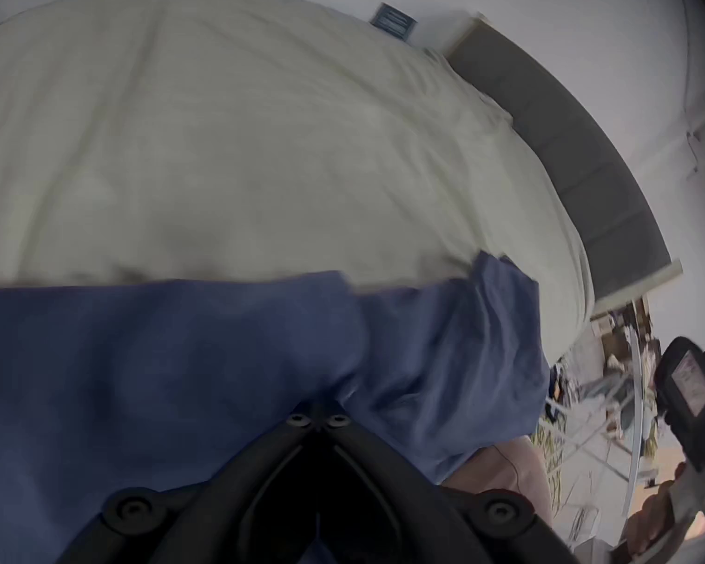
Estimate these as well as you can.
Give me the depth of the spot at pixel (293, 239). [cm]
16.4 centimetres
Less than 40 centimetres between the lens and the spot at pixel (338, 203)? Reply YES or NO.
YES
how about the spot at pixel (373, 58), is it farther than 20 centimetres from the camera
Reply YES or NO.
YES
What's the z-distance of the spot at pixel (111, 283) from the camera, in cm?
9.5 centimetres
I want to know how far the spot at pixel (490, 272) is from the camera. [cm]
18.9 centimetres
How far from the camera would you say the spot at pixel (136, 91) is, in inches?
5.2 inches
